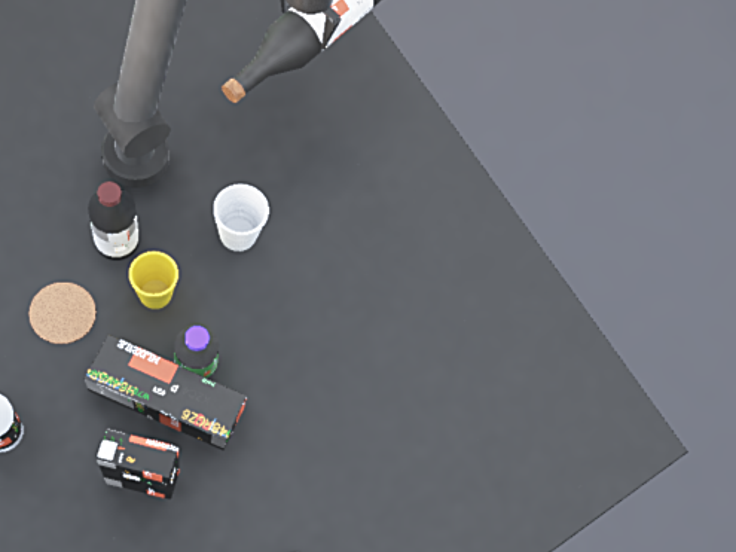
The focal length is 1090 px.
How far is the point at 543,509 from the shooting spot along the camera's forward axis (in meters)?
1.56

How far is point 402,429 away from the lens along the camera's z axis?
1.57 m

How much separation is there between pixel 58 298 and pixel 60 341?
64 millimetres

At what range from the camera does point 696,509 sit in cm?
246.0

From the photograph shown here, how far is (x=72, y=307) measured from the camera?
5.094ft

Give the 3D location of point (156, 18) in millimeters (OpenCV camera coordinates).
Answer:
(-250, -304, 1303)

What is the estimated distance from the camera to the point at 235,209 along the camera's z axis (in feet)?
5.29

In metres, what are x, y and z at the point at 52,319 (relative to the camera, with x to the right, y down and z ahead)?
(-0.443, 0.061, 1.543)

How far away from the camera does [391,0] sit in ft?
9.18

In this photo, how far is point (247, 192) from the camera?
61.85 inches

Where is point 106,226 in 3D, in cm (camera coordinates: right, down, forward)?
(-35.2, -6.6, 147.7)

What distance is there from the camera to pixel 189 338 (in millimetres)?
1435

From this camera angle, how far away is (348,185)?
5.542ft
